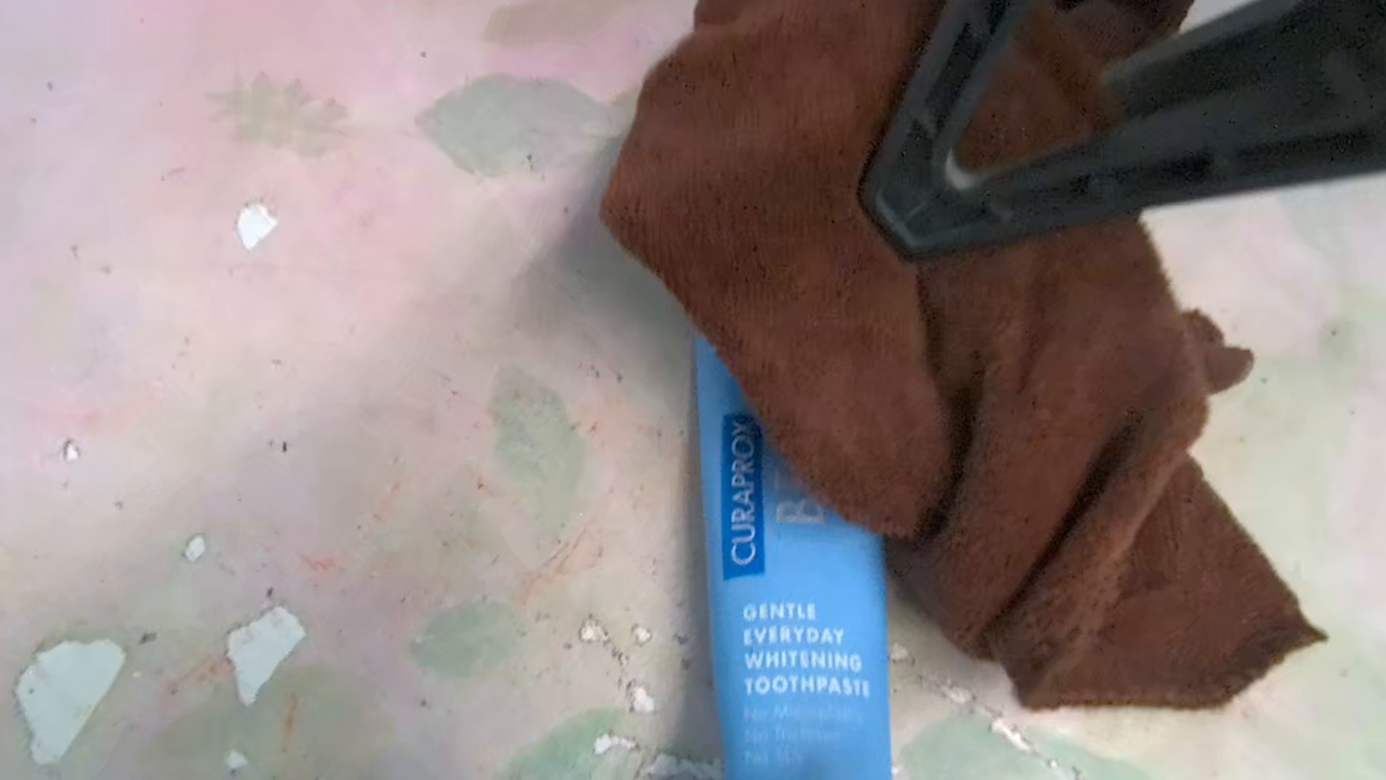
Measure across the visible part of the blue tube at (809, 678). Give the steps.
Physical size: about 2.9 cm
Edge pixels: (715, 682), (887, 675)
Apparent size = sqrt((887 - 715)^2 + (682 - 675)^2) = 172 px
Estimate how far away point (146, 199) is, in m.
0.187
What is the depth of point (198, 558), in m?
0.158
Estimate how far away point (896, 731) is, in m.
0.152
